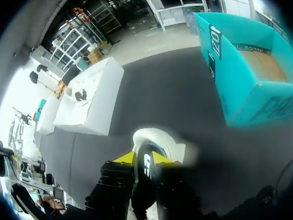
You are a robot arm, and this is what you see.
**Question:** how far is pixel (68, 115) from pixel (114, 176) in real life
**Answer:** 23.7 in

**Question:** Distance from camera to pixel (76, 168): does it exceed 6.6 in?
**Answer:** Yes

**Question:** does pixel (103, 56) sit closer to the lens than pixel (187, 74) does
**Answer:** No

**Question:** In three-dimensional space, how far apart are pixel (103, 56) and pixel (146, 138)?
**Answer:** 131.1 in

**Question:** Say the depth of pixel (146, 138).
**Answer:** 5.5 in

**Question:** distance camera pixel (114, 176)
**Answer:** 2.7 in

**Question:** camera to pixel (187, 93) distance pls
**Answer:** 10.4 in

